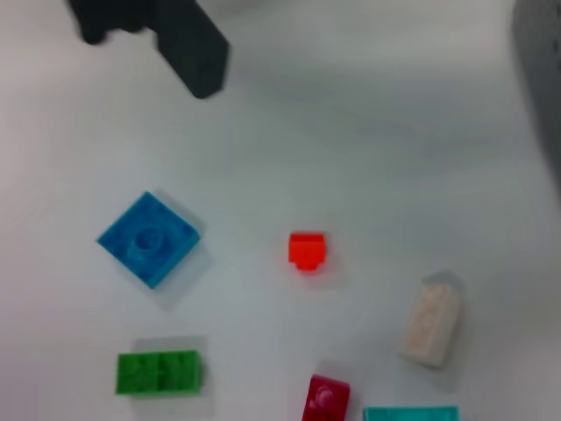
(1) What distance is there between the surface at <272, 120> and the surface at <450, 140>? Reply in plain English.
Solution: Roughly 3.5 inches in a straight line.
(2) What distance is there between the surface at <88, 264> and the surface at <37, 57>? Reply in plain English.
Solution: Roughly 5.1 inches in a straight line.
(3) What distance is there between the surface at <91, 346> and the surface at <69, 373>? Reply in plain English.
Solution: Roughly 0.5 inches in a straight line.
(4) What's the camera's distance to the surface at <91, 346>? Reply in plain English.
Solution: Close to 9.1 inches.
